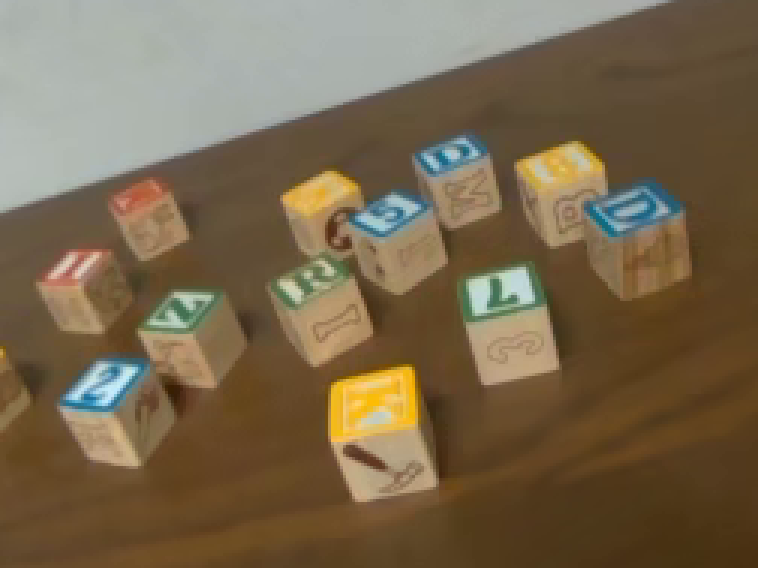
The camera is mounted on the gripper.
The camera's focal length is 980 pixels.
the blue-lettered wooden cube at (636, 217) width (centimeters) = 3.7
